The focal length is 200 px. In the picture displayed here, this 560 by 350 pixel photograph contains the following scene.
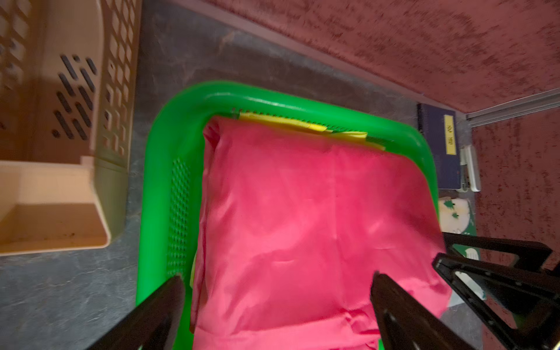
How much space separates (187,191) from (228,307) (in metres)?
0.12

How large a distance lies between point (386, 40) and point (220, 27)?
0.29m

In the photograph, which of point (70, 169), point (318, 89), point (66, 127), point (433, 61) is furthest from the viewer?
point (433, 61)

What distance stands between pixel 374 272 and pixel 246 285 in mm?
139

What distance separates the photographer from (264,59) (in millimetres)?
314

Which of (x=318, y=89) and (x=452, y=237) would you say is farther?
(x=318, y=89)

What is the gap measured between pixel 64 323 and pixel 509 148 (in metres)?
0.93

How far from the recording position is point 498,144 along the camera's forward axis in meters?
0.55

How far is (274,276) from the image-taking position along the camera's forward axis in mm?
187

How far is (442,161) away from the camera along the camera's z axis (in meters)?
0.47

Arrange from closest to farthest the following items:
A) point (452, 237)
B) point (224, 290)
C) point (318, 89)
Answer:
point (224, 290) → point (452, 237) → point (318, 89)

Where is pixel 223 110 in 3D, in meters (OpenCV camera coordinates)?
(-0.054, -0.059, 0.197)

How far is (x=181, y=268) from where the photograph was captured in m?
0.21

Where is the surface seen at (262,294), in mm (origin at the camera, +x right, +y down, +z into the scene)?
(-14, 103, 180)

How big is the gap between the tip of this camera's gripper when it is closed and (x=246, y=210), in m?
0.10

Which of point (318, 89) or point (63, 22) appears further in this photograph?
point (318, 89)

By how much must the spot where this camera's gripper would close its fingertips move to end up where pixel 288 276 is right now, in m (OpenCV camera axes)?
(0.010, 0.043, 0.096)

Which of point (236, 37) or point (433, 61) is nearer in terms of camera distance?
point (236, 37)

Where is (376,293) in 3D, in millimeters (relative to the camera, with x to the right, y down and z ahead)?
(46, 52, 91)

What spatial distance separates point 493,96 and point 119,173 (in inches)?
31.12

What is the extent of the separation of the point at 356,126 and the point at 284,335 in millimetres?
230

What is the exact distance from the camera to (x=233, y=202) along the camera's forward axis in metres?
0.18

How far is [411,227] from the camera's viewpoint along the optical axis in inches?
9.18

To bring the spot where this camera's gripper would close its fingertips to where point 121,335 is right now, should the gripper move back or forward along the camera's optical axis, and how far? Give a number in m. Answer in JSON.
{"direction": "back", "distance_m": 0.034}

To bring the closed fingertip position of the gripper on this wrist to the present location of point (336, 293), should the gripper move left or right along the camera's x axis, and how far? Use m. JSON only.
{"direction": "right", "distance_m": 0.061}

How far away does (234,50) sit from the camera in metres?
0.29

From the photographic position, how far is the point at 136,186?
8.87 inches
